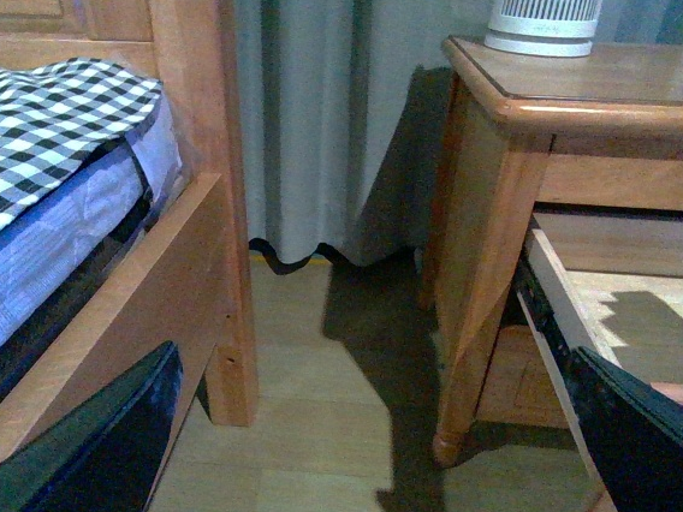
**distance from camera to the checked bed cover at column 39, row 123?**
30.7 cm

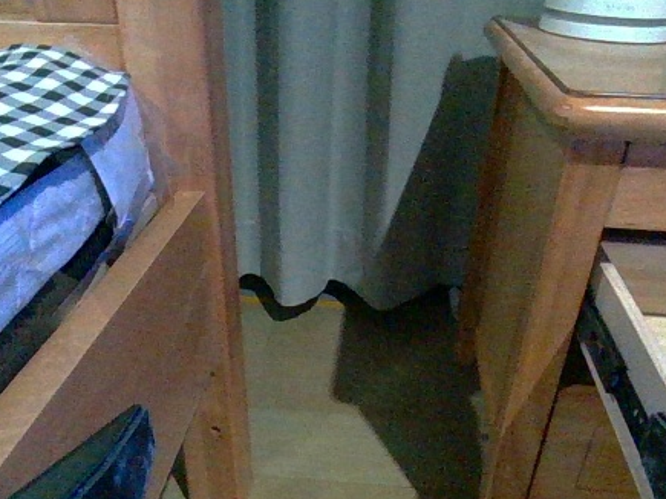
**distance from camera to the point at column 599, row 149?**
40.3 cm

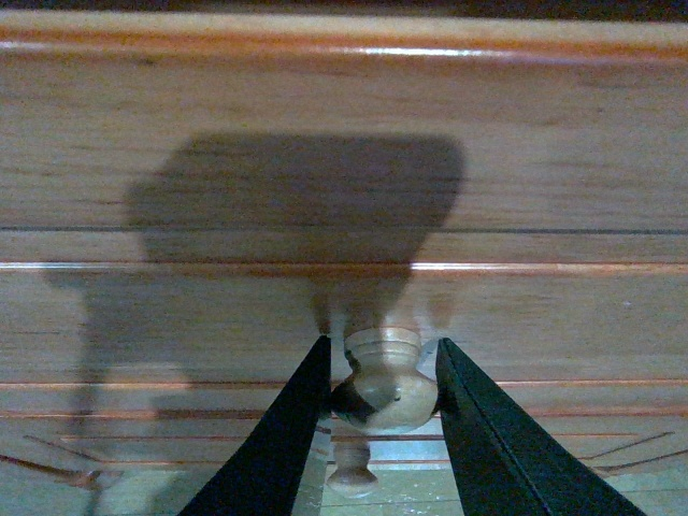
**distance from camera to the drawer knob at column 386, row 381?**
8.5 cm

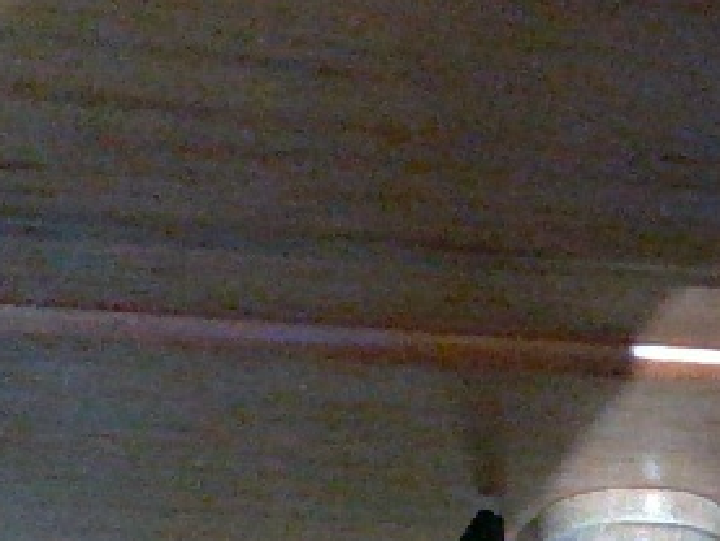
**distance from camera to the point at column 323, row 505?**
9.7 cm

